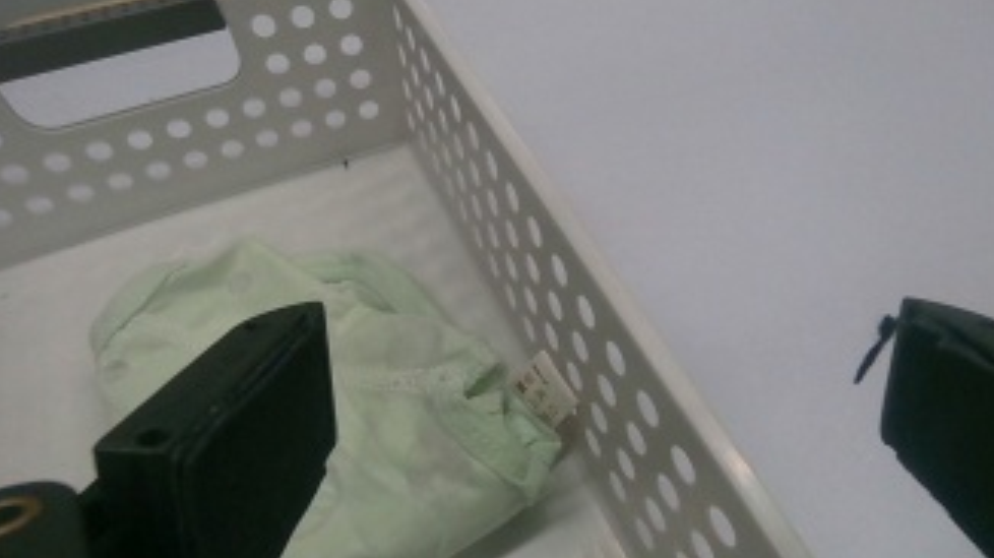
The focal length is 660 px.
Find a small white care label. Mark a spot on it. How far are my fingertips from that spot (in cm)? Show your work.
Where the fingertips would meet: pixel (593, 336), depth ≈ 11.4 cm
Small white care label: pixel (544, 388), depth ≈ 20.5 cm
Forward = object depth - fingertip depth = 20.5 - 11.4 = 9.1 cm
Right of the fingertips ≈ -0.8 cm
Down from the fingertips ≈ 2.2 cm
Distance = √(forward² + right² + down²) = √(9.1² + (-0.8)² + 2.2²) = 9.4 cm
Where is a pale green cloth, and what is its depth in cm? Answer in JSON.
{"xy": [443, 452], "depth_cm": 18.6}
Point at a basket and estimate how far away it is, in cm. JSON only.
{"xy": [260, 105], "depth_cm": 26.6}
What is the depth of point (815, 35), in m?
0.36
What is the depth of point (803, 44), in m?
0.35
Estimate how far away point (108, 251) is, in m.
0.27
